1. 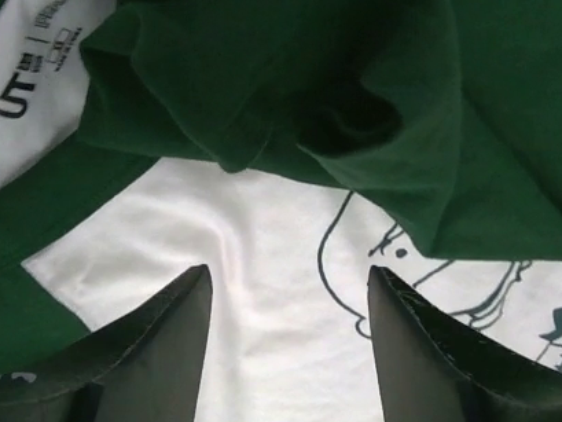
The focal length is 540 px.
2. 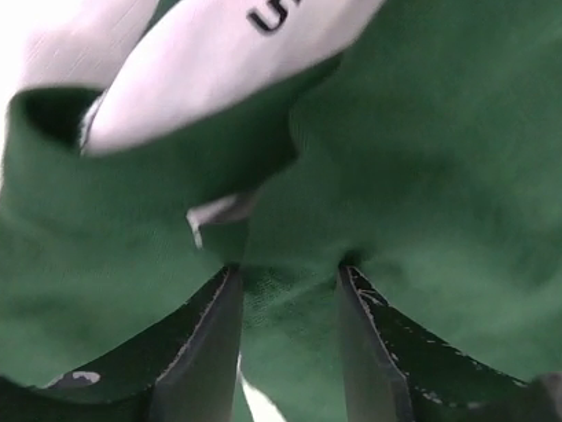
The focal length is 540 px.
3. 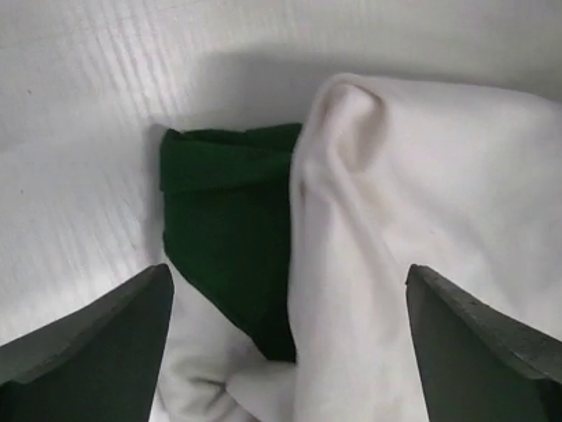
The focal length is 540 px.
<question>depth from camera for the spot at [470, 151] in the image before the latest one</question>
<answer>about 0.148 m</answer>
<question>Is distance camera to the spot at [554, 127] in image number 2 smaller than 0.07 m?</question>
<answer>no</answer>
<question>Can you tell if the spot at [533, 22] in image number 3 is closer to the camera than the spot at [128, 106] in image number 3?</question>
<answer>no</answer>
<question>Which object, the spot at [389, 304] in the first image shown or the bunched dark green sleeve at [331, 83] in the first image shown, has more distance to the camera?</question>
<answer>the bunched dark green sleeve at [331, 83] in the first image shown</answer>
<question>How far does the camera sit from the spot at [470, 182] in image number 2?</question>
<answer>about 0.152 m</answer>
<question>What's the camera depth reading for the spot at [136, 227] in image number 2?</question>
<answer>about 0.147 m</answer>
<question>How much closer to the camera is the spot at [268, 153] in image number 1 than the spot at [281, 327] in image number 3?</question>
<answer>0.065 m</answer>
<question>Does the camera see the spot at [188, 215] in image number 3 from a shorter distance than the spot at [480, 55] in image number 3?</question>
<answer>yes</answer>
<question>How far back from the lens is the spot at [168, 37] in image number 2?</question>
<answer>about 0.115 m</answer>
